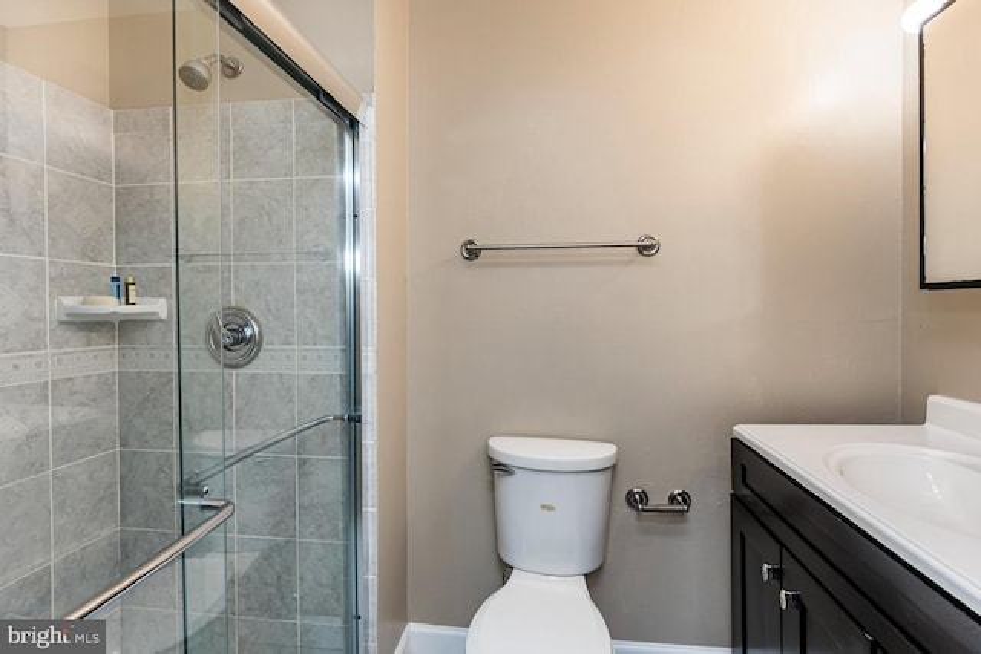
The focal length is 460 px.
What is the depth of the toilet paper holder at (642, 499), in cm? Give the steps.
Opposite edges: (624, 499), (692, 502)
Actual span: about 21.5 cm
Apparent span = sqrt((692 - 624)^2 + (502 - 499)^2) = 68 px
Depth = focal length * actual span / apparent span = 460 * 21.5 / 68 = 145.4 cm
